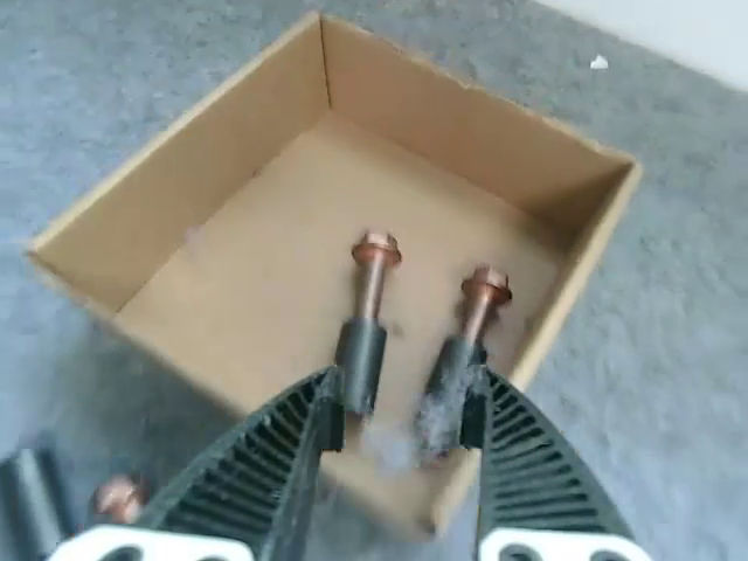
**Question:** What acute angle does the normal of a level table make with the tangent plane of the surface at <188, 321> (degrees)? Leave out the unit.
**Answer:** 89

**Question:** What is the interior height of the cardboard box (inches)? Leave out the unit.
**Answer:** 1.9

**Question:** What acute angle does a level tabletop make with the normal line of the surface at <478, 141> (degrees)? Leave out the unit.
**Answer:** 3

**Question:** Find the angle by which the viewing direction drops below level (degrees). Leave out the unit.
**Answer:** 61

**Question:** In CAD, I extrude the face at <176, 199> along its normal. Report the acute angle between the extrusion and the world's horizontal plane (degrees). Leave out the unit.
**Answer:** 1

